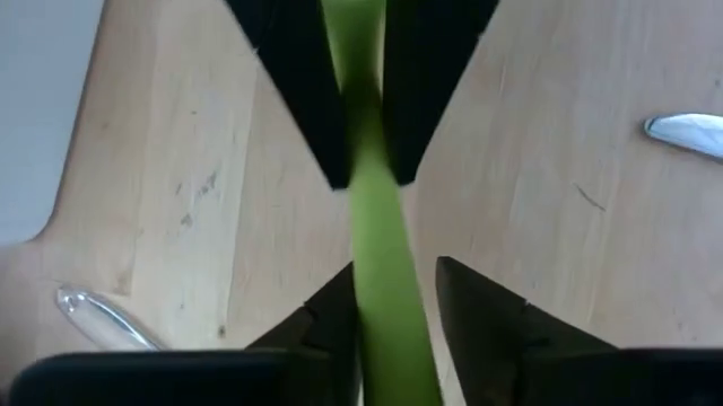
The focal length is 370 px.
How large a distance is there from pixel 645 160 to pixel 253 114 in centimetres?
14.5

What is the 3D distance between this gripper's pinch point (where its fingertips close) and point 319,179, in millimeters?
53

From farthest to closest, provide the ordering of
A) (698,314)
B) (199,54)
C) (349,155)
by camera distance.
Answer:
(199,54)
(698,314)
(349,155)

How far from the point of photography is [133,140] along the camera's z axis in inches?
6.12

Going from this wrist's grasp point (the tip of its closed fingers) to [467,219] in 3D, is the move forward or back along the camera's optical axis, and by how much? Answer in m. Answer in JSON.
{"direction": "forward", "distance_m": 0.026}

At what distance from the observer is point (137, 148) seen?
0.155 meters

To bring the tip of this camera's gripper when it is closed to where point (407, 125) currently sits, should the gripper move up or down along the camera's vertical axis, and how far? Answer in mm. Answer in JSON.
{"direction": "up", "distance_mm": 35}

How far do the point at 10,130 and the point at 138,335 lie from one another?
0.095 metres

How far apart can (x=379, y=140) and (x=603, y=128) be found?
9.3cm

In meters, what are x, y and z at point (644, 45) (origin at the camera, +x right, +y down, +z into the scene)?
(0.096, -0.055, 0.124)

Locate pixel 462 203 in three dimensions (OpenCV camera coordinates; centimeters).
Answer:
(3.6, -0.1, 13.6)

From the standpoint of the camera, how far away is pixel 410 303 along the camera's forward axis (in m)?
0.072

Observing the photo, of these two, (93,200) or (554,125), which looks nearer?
(554,125)

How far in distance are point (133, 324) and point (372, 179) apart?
0.143 meters

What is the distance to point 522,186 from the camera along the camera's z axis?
13.2 cm

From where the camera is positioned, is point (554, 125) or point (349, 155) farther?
point (554, 125)

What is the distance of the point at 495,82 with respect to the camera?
5.20 inches

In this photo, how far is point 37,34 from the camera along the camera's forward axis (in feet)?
0.442

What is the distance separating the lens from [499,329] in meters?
0.066

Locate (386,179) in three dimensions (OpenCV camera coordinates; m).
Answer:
(0.005, -0.006, 0.080)

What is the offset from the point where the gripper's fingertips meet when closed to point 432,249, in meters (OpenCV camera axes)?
(0.015, -0.003, 0.029)

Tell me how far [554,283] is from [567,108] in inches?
2.48

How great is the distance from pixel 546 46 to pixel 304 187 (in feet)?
0.336

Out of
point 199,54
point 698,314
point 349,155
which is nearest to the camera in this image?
point 349,155

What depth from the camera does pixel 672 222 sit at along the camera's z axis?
0.125 metres

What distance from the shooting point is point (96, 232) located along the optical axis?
0.526 ft
